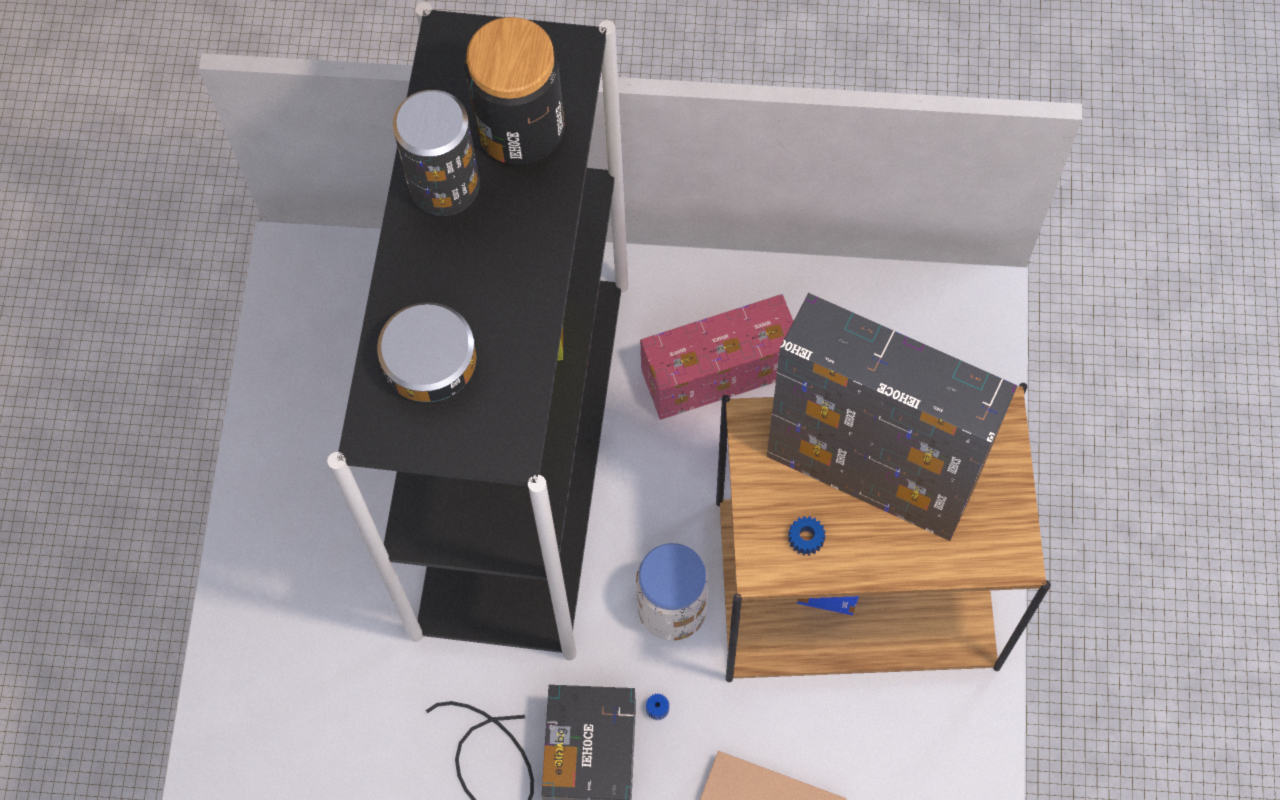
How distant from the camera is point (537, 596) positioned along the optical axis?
2.333m

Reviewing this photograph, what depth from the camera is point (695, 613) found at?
7.363 ft

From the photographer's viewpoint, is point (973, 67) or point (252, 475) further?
point (973, 67)

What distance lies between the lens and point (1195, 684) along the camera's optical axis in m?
3.088

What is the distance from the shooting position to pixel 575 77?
1.921 m

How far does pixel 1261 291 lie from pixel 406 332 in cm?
197.3

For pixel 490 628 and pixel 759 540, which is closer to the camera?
pixel 759 540

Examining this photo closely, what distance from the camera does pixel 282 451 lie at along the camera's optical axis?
2.416 m

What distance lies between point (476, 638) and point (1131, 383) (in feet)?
4.599

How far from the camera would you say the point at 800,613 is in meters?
2.318

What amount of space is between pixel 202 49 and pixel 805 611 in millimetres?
1761

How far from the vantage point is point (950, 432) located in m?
1.774

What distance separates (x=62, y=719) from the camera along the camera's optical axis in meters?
3.097

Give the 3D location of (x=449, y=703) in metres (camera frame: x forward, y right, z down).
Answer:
(2.295, -0.216, 0.344)

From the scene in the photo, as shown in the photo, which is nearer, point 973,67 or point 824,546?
point 824,546

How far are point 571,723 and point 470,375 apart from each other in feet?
1.828

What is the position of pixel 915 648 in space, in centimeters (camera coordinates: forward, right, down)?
(230.1, 31.3, 28.2)
